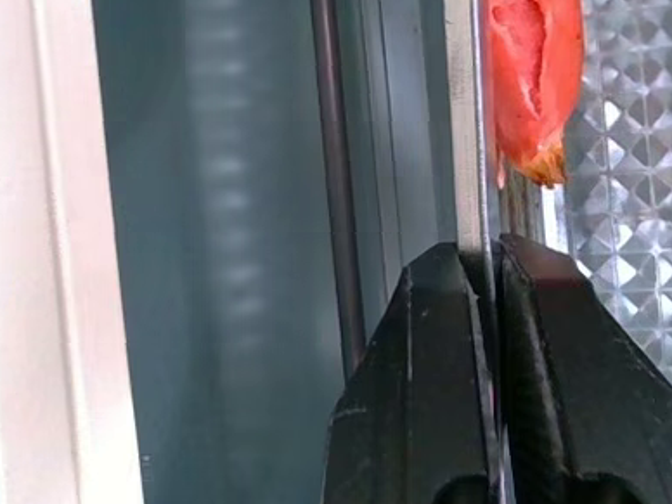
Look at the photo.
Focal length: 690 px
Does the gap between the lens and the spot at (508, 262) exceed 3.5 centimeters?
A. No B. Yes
B.
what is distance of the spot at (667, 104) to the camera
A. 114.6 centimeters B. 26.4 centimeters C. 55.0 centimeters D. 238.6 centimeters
B.
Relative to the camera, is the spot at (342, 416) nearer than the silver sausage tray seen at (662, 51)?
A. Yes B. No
A.
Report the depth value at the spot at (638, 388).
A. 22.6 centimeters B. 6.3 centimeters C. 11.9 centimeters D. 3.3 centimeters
B.
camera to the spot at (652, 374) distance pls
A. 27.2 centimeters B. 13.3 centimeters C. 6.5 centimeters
C.
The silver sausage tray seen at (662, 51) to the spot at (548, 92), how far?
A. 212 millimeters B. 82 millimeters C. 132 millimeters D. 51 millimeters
A.
